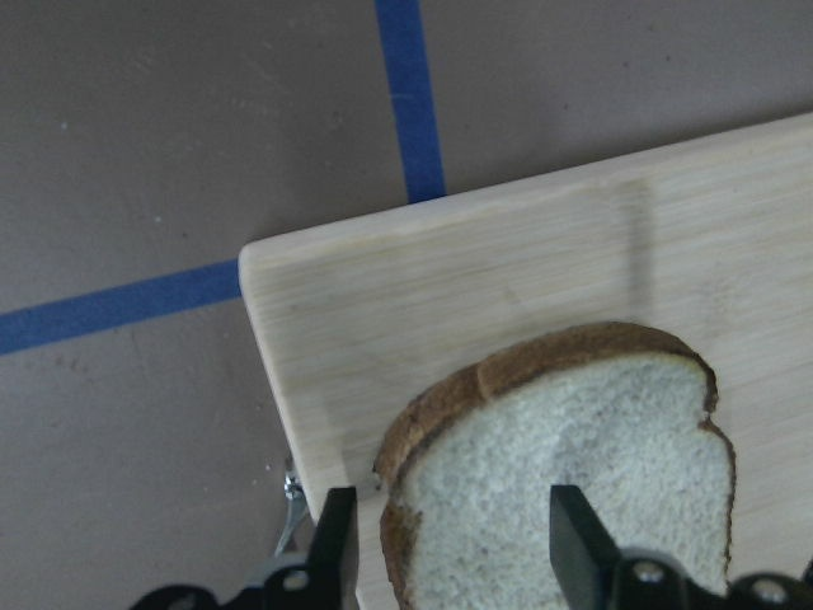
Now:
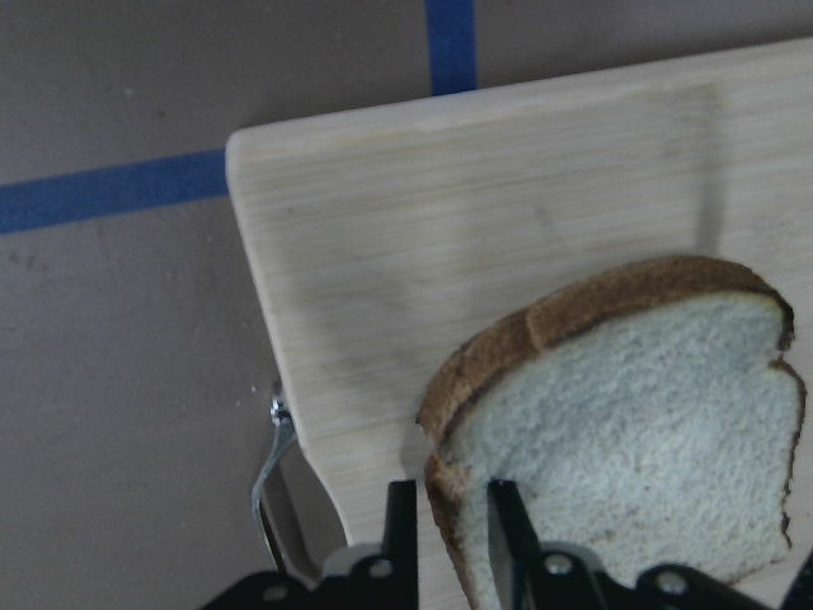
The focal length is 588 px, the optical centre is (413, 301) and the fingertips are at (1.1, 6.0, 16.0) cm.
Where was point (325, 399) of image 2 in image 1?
[332, 471]
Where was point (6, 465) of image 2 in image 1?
[46, 552]
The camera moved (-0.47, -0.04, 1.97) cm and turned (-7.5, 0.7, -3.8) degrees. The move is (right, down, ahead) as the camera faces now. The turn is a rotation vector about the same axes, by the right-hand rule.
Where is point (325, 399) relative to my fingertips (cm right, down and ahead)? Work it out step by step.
Match in image 1: (332, 471)
Lens distortion: small
Without the rotation = (332, 471) rotated by (7.5, -0.7, 3.8) degrees = (319, 385)
Disparity in y = 385 − 399 = -14 px
Pixels from centre = 385 − 301 = 84 px
Depth = (focal length × move down − pixels from centre × move ahead) ÷ disparity = (588 × (-0.04) − 84 × 1.97) ÷ (-14) = (-23.52 − 165.48) ÷ (-14) = -189 ÷ (-14) = 13.5 cm
Right of the camera = (x − centre x) × depth ÷ focal length = (325 − 413) × 13.5 ÷ 588 = -2.0 cm
Down from the camera = (y − centre y) × depth ÷ focal length = (399 − 301) × 13.5 ÷ 588 = 2.2 cm
Offset = (right, down, depth) − fingertips = (-2.0, 2.2, 13.5) − (1.1, 6.0, 16.0) = (-3.1, -3.8, -2.5) cm
Between the fingers? no
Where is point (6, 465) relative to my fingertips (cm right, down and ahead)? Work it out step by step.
Match in image 1: (46, 552)
Lens distortion: small
Without the rotation = (46, 552) rotated by (7.5, -0.7, 3.8) degrees = (39, 443)
Disparity in x = 39 − 6 = 33 px
Pixels from centre = 39 − 413 = -374 px
Depth = (focal length × move right − pixels from centre × move ahead) ÷ disparity = (588 × (-0.47) − (-374) × 1.97) ÷ 33 = (-276.36 − (-736.78)) ÷ 33 = 460.42 ÷ 33 = 14.0 cm
Right of the camera = (x − centre x) × depth ÷ focal length = (6 − 413) × 14.0 ÷ 588 = -9.7 cm
Down from the camera = (y − centre y) × depth ÷ focal length = (465 − 301) × 14.0 ÷ 588 = 3.9 cm
Offset = (right, down, depth) − fingertips = (-9.7, 3.9, 14.0) − (1.1, 6.0, 16.0) = (-10.8, -2.1, -2.0) cm
Between the fingers? no
